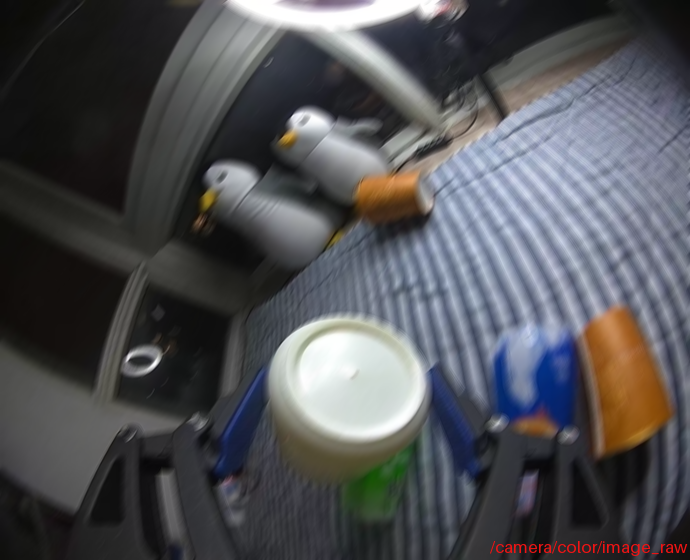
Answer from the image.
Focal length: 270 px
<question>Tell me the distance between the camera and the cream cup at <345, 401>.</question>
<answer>Approximately 8.8 cm.</answer>
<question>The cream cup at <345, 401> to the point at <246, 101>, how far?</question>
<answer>Approximately 51.6 cm.</answer>
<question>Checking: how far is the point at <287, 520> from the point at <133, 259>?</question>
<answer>Approximately 77.0 cm.</answer>
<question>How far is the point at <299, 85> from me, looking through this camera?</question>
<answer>Approximately 35.1 cm.</answer>
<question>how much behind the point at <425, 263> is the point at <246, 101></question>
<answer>Approximately 5.0 cm.</answer>
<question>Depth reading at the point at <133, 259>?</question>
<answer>Approximately 59.5 cm.</answer>
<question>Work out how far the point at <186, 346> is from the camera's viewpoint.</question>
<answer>Approximately 68.9 cm.</answer>
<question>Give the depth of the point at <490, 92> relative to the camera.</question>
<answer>Approximately 24.3 cm.</answer>
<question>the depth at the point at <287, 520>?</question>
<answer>Approximately 32.9 cm.</answer>
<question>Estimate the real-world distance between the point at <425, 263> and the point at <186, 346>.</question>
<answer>Approximately 71.1 cm.</answer>
